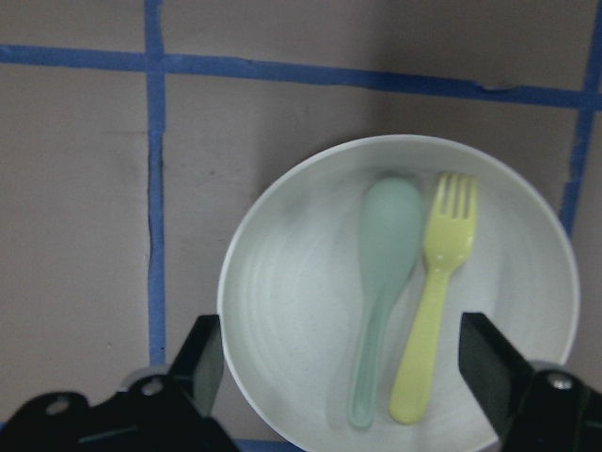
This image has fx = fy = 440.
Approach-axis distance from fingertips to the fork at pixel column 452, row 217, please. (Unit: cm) about 9.0 centimeters
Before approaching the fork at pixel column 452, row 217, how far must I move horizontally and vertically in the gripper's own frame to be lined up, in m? 0.065 meters to the right; 0.025 meters up
